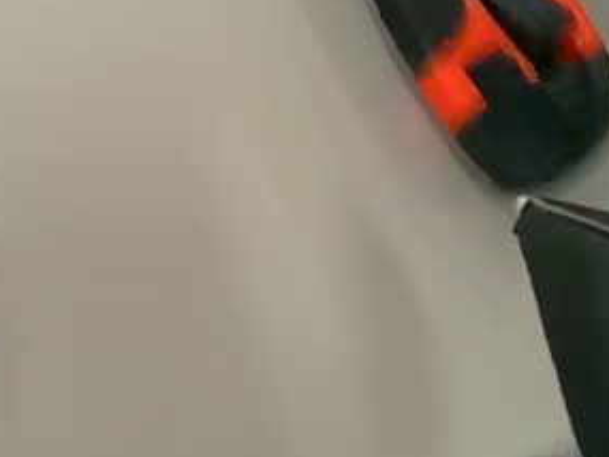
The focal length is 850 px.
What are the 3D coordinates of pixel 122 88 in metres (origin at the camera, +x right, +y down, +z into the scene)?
(-0.036, -0.028, 0.167)

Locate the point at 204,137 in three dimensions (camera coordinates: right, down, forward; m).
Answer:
(-0.020, -0.018, 0.168)

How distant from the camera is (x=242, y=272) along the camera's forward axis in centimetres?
16.2

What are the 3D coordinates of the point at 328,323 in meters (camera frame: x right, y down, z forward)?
(0.004, 0.018, 0.163)

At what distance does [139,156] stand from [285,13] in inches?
1.83

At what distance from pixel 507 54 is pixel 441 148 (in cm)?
2.2

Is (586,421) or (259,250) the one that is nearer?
(586,421)

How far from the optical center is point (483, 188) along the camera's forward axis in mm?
179

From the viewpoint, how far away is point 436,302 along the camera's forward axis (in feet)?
0.557

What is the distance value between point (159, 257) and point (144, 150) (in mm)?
22

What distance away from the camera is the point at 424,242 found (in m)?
0.173

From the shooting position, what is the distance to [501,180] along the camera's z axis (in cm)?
17.4

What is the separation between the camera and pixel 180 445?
149 mm

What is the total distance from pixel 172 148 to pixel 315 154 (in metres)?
0.029

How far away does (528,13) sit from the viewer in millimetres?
175

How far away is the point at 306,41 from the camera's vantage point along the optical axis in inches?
7.11

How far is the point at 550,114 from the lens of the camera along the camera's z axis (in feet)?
0.564

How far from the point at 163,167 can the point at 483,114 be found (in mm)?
63

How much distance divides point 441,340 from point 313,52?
2.53 inches

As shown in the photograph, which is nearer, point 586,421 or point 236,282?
point 586,421

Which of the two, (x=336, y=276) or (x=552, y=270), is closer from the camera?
(x=552, y=270)
